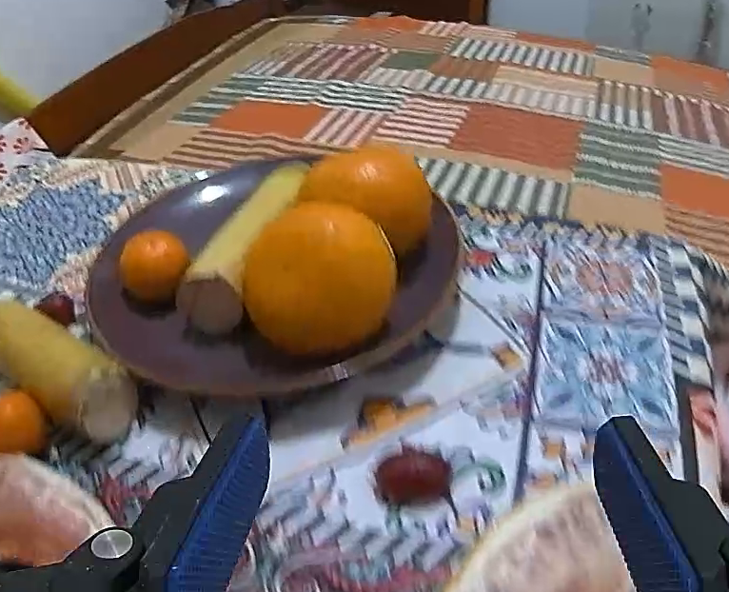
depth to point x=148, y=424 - 0.242 metres.
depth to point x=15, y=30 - 1.245 metres.
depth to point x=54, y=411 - 0.219 metres.
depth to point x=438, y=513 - 0.206 metres.
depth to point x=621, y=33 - 1.505 metres.
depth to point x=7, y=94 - 1.261 metres.
